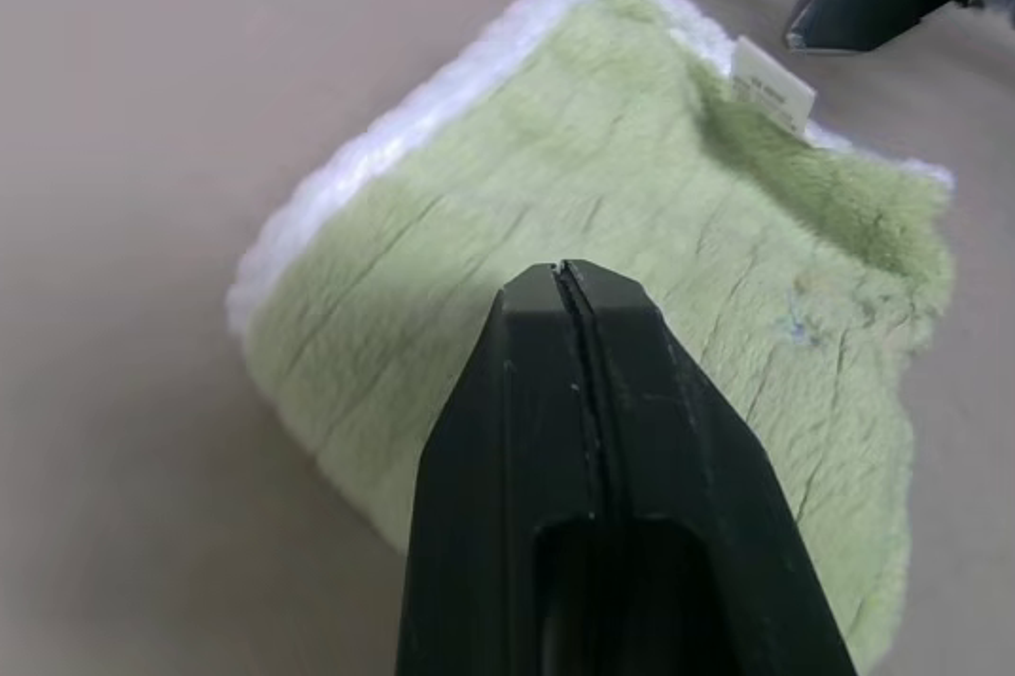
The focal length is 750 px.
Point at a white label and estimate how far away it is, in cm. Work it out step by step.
Pixel: (764, 82)
Endpoints: (733, 61), (807, 117)
Size in pixels = √((807 − 733)² + (117 − 61)²) = 93 px
True size ≈ 2.1 cm
Depth = focal length × true size / size in pixels = 750 × 2.1 / 93 = 16.9 cm
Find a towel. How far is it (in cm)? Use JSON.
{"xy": [587, 133], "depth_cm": 15.1}
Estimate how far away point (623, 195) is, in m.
0.143
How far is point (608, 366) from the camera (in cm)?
6.8
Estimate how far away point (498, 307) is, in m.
0.078
